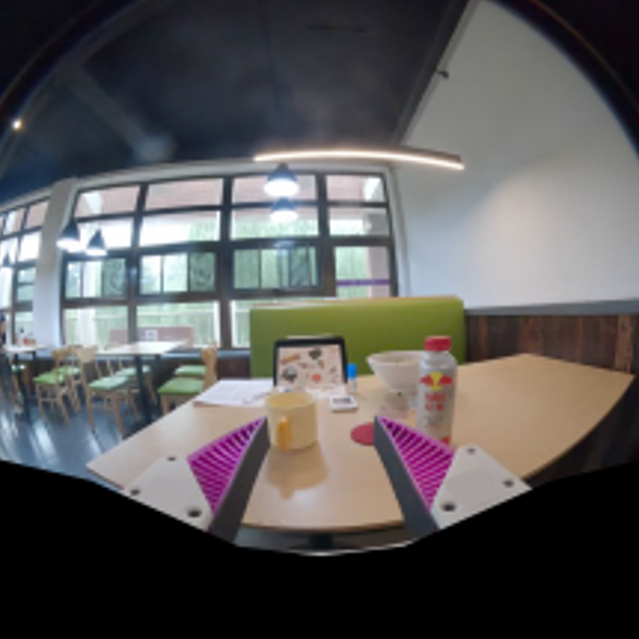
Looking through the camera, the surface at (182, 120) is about 6ft away.
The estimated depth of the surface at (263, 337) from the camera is 5ft.
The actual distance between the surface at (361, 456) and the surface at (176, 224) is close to 11ft.
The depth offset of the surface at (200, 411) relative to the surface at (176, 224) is -7ft.
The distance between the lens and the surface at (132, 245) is 9ft.
